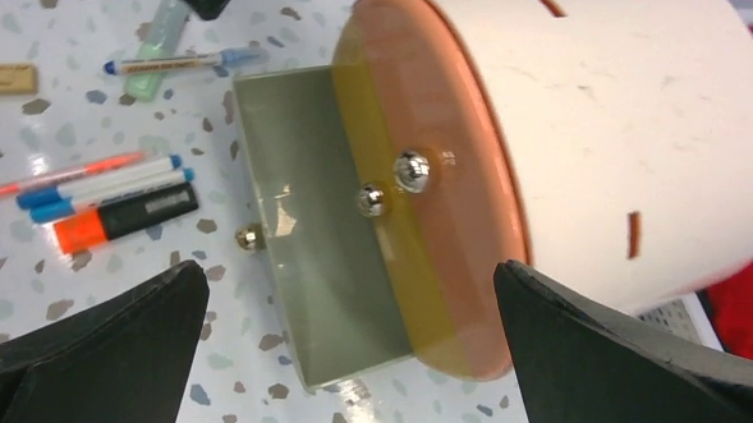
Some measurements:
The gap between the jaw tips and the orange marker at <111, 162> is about 318 mm.
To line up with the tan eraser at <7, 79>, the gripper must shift left.
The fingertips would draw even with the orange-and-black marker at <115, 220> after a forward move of 154 mm.
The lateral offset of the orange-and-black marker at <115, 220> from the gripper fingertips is 181 mm to the left.
